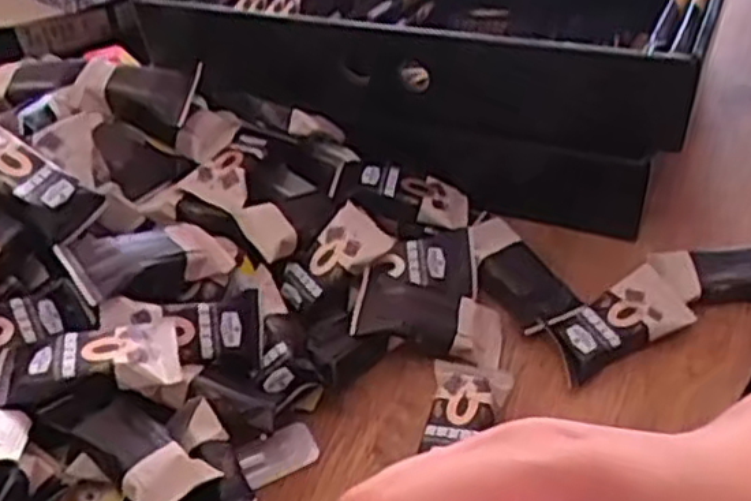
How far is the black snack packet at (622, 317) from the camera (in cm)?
42.8
